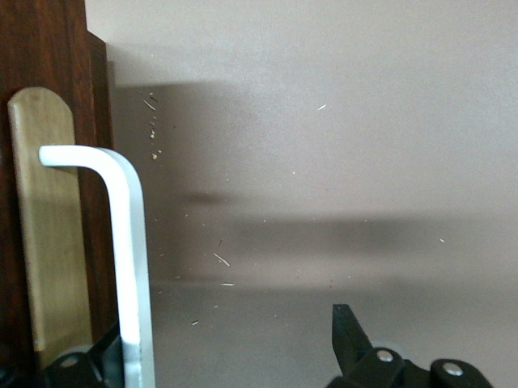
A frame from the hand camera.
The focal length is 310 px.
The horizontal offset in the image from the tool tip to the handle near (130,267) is 0.038 m to the left.
